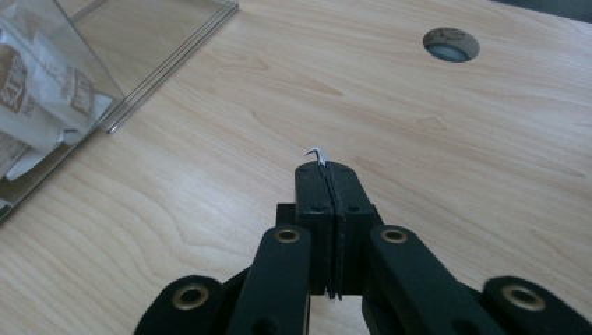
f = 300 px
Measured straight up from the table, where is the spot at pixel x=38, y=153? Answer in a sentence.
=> Its height is 0.022 m.
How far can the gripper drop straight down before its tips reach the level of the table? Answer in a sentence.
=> The drop is 0.086 m.
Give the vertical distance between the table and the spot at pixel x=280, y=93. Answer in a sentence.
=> It's 0.000 m up.
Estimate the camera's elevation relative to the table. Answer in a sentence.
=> The camera is at 0.187 m.
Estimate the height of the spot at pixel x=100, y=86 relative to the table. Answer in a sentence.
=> Its height is 0.016 m.
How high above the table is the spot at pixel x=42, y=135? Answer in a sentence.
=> It's 0.030 m up.
